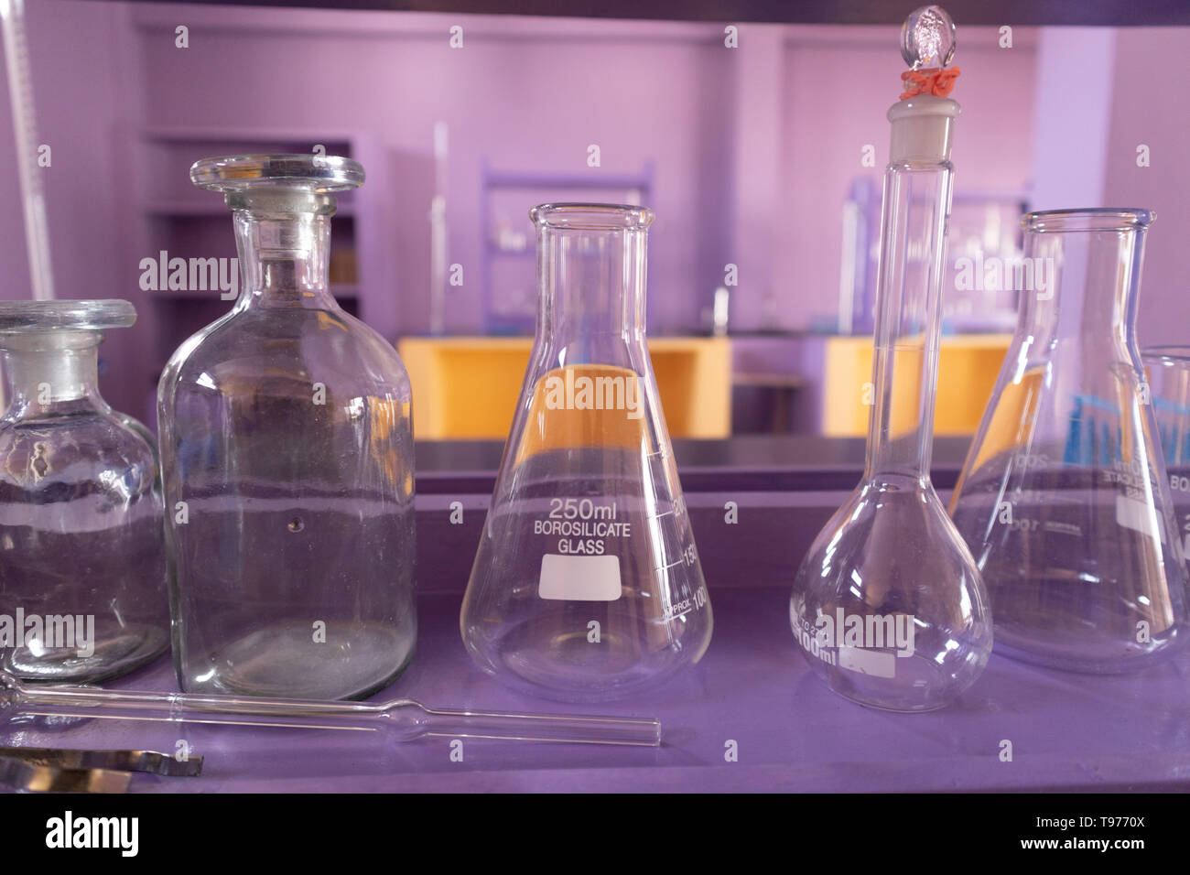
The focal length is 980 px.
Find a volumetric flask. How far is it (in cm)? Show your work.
Pixel: (893, 517)
Edges: (884, 707), (932, 7)
Span in the image = sqrt((932 - 884)**2 + (707 - 7)**2) = 702 px
Physical span ~ 19.8 cm
Depth = focal length * physical span / span in the image = 980 * 19.8 / 702 = 27.6 cm
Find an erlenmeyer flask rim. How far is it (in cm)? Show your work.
Pixel: (1087, 219)
Edges: (1022, 221), (1155, 217)
Span in the image = sqrt((1155 - 1022)**2 + (221 - 217)**2) = 133 px
Physical span ~ 3.9 cm
Depth = focal length * physical span / span in the image = 980 * 3.9 / 133 = 28.7 cm
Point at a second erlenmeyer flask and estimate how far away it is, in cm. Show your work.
Pixel: (589, 486)
Edges: (582, 696), (593, 207)
Span in the image = sqrt((593 - 582)**2 + (696 - 207)**2) = 489 px
Physical span ~ 14.7 cm
Depth = focal length * physical span / span in the image = 980 * 14.7 / 489 = 29.5 cm
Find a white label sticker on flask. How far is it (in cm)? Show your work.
Pixel: (579, 577)
Edges: (540, 577), (619, 578)
Span in the image = sqrt((619 - 540)**2 + (578 - 577)**2) = 79 px
Physical span ~ 2.3 cm
Depth = focal length * physical span / span in the image = 980 * 2.3 / 79 = 28.5 cm
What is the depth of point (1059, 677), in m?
0.294
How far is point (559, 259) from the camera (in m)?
0.284
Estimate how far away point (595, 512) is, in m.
0.296
